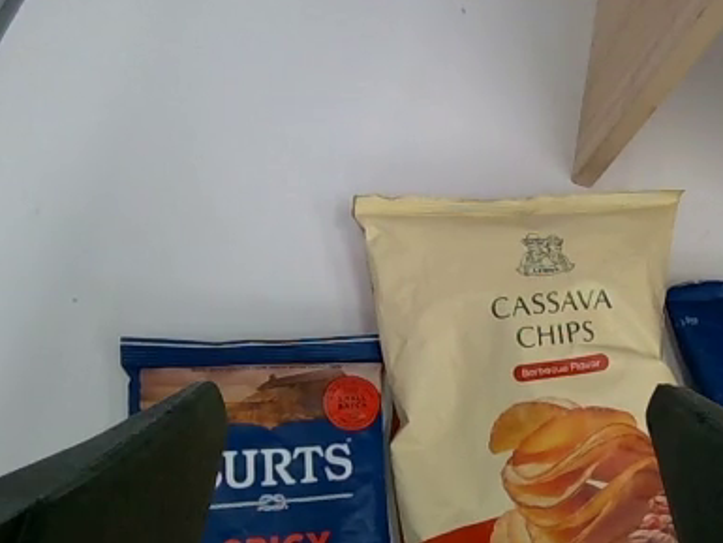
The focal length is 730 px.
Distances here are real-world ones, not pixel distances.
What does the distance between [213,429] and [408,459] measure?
243mm

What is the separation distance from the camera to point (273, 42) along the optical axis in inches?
19.69

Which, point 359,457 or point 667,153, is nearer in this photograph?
point 359,457

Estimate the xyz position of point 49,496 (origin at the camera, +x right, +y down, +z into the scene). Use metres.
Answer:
(-0.037, 0.027, 0.092)

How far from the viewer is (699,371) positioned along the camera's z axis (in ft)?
1.37

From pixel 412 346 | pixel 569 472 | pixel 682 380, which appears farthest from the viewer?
pixel 682 380

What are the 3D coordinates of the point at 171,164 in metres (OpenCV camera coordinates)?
(-0.111, -0.063, 0.454)

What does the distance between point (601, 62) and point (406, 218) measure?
19.4 cm

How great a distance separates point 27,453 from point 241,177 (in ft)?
0.63

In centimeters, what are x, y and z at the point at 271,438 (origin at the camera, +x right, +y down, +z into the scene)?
(-4.4, 8.4, 37.0)

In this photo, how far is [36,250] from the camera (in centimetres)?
42.2

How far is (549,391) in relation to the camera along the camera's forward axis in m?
0.36

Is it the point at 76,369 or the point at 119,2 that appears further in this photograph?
the point at 119,2

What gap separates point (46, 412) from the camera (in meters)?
0.39

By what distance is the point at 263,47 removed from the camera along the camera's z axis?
49.8 centimetres

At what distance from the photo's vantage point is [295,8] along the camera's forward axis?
51.5cm

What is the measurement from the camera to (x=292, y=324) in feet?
1.39

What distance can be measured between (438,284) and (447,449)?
87mm

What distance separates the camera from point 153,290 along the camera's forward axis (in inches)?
16.57

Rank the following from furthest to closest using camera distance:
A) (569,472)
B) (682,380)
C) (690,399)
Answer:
(682,380) → (569,472) → (690,399)

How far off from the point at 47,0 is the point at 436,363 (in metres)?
0.34

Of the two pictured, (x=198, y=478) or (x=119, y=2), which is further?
(x=119, y=2)

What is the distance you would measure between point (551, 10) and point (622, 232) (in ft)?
0.74
